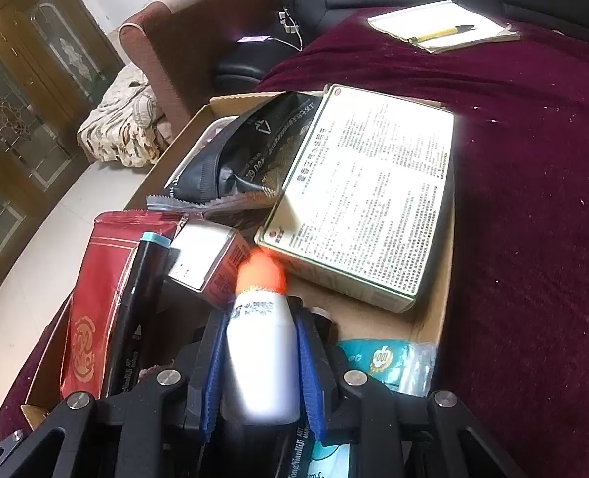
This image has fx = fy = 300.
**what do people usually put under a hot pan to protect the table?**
a trivet or heat mat

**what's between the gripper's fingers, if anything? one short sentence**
the blue fingers are around a white bottle with an orange top.

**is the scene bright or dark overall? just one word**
bright

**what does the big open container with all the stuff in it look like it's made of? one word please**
cardboard

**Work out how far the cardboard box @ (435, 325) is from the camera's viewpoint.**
4.3 inches

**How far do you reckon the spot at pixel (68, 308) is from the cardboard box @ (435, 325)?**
8.6 inches

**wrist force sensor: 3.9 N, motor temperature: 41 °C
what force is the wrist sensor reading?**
3.9 newtons

